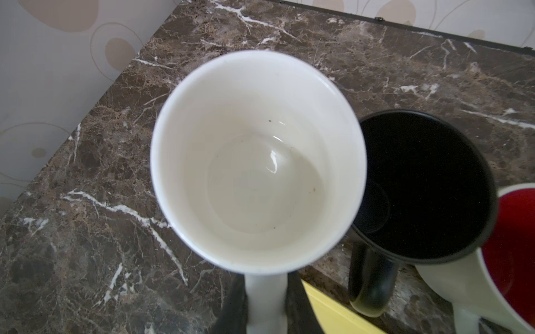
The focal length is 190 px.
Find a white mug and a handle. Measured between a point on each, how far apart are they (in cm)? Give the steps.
White mug: pixel (459, 280), depth ≈ 12.8 cm
Handle: pixel (467, 320), depth ≈ 14.5 cm
Offset in the image plane ≈ 4.6 cm
Depth offset = 14.5 − 12.8 = 1.7 cm
Distance = √(offset in the image plane² + depth offset²) = √(4.6² + 1.7²) = 4.9 cm
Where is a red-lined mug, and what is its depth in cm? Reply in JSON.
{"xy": [487, 285], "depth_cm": 10.7}
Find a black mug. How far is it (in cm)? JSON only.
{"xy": [430, 213], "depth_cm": 14.2}
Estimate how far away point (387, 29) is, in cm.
27.8
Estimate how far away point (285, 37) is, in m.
0.30
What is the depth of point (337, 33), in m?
0.29
